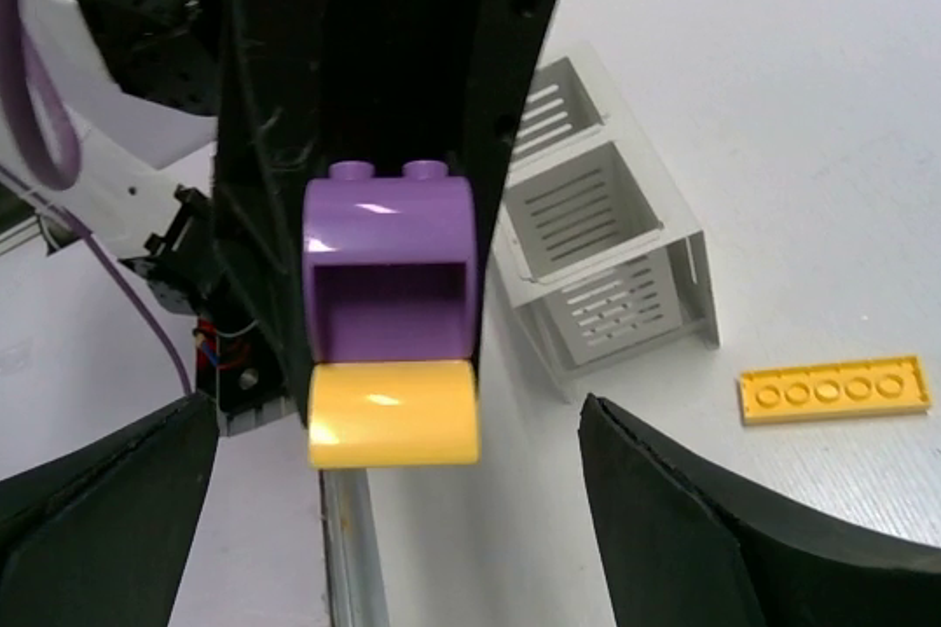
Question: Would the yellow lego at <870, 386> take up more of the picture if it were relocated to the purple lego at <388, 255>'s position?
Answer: Yes.

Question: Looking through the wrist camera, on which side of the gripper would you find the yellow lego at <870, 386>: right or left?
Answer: Right.

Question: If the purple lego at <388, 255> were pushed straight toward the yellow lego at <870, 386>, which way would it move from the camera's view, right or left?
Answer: Right.

